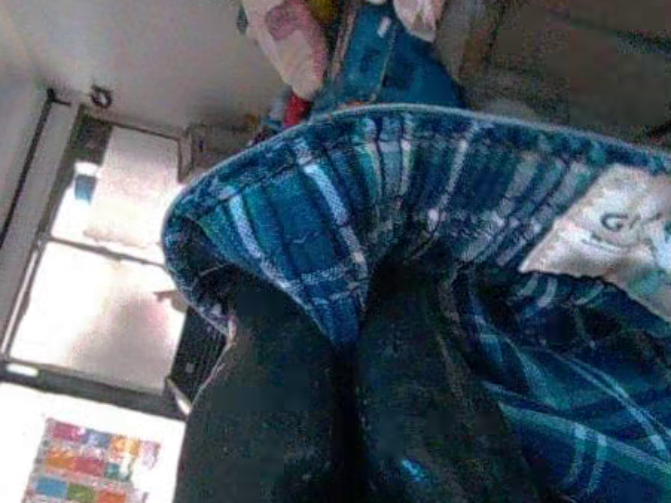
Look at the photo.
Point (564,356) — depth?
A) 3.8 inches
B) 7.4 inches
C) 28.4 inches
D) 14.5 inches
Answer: A
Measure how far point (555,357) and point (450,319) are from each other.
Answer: 0.8 inches.
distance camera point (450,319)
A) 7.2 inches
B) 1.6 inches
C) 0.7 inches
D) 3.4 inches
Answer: D
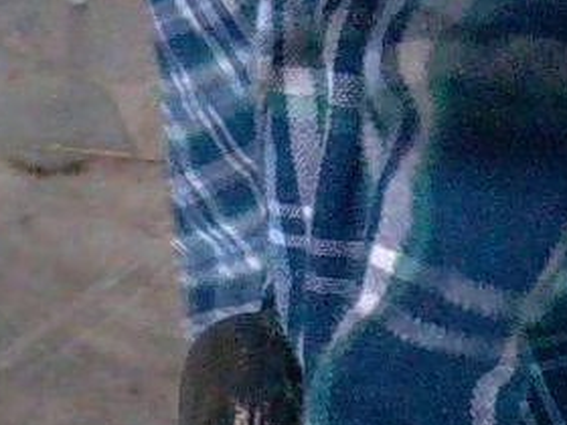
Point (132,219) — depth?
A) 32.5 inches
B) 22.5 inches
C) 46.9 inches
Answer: A
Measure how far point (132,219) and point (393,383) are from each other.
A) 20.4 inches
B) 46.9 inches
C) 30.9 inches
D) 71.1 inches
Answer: C
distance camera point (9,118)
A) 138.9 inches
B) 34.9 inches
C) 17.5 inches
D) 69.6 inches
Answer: B
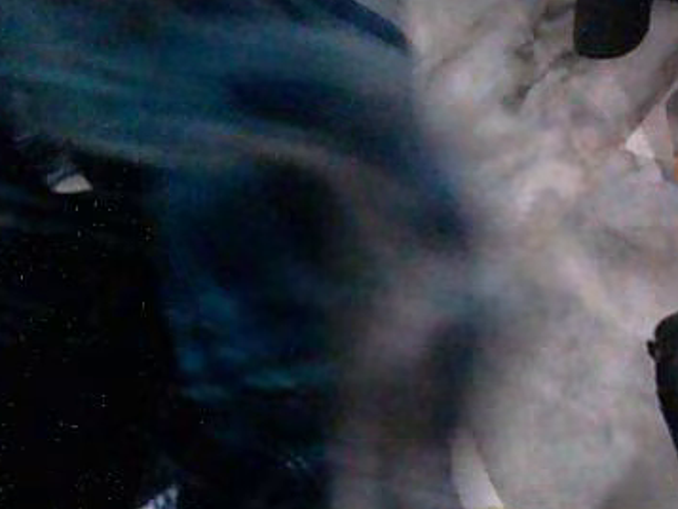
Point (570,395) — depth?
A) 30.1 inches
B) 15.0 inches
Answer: A
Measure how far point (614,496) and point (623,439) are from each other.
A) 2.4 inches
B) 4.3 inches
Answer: A
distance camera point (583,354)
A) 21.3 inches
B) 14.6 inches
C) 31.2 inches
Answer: C
